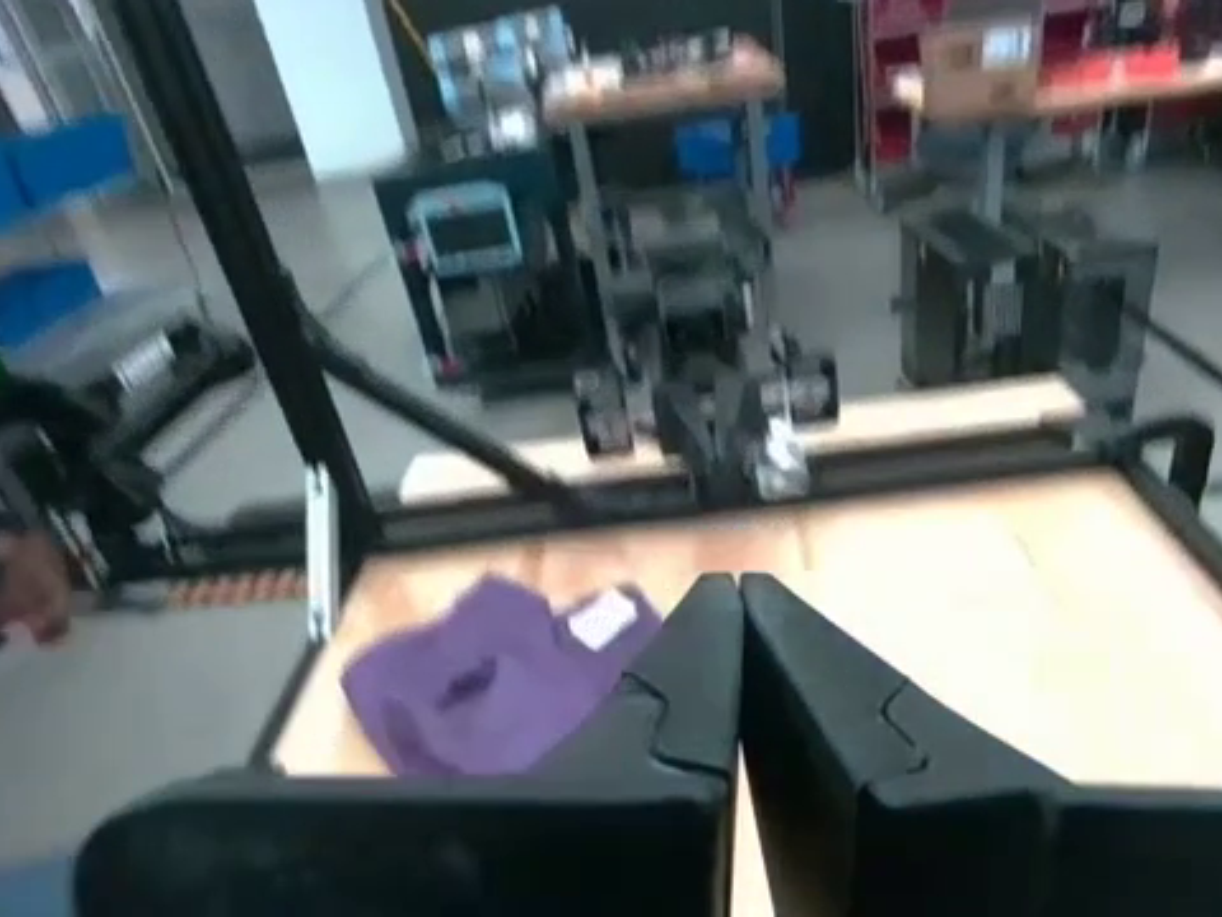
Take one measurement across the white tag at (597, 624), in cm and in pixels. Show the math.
Actual span ≈ 5.3 cm
Edges: (579, 638), (630, 600)
Apparent span = √((630 − 579)² + (638 − 600)²) = 64 px
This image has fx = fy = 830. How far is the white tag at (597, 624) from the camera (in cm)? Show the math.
Depth = focal length × actual span / apparent span = 830 × 5.3 / 64 = 68.7 cm
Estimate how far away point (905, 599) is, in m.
0.65
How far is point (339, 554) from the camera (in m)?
0.78
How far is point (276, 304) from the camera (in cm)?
67.1
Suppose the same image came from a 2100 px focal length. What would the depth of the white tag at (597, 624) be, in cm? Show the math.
Depth = focal length × actual span / apparent span = 2100 × 5.3 / 64 = 173.9 cm
